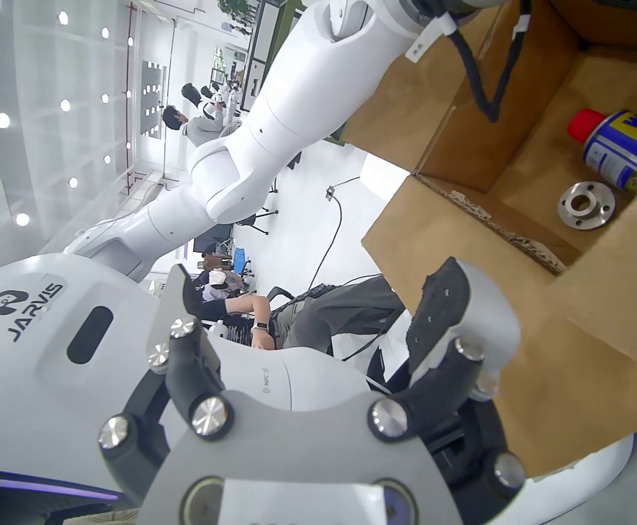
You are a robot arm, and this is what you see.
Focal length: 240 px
lens-to-spot at column 304, row 377 distance - 39.3 centimeters
distance camera to the spot at column 392, row 369 - 79.7 centimeters
less depth (the spot at column 108, row 374 vs the spot at column 241, row 244) - The spot at column 108, row 374
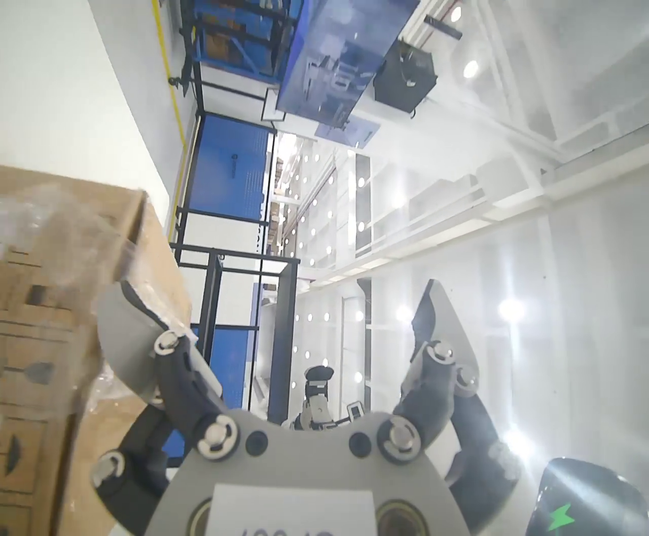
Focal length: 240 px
lens-to-box at column 51, row 285 distance - 11.6 centimeters
distance camera to the spot at column 219, row 303 - 308.9 centimeters
less depth (the spot at column 424, row 86 vs the spot at column 141, row 104) - The spot at column 141, row 104
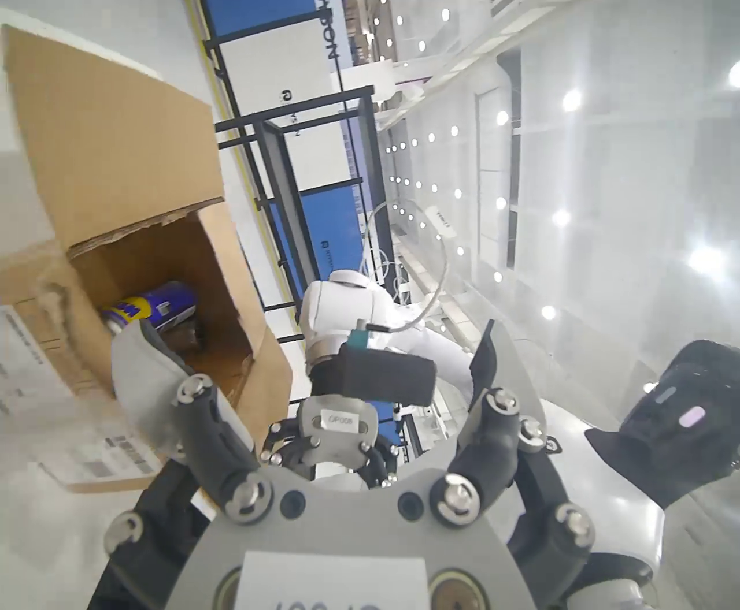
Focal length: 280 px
lens-to-box at column 145, row 190 distance - 23.4 centimeters
distance camera to the spot at column 498, row 95 - 410.5 centimeters
less depth (the spot at column 484, row 46 vs the spot at column 131, row 132) - The spot at column 131, row 132
